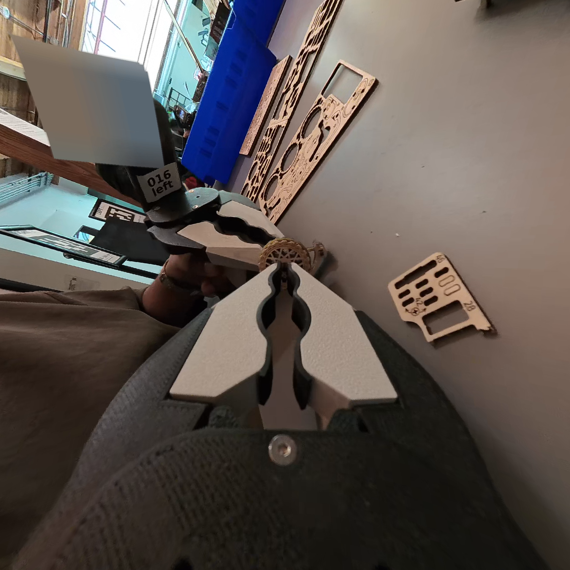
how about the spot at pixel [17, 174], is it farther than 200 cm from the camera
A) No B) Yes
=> B
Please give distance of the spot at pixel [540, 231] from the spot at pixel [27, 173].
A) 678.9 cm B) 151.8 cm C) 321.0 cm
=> A
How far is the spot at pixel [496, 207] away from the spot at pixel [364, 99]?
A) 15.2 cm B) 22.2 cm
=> A
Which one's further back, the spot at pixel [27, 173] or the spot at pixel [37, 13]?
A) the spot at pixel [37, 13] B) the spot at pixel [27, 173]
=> B
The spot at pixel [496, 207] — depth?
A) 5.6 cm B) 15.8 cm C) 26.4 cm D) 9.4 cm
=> D
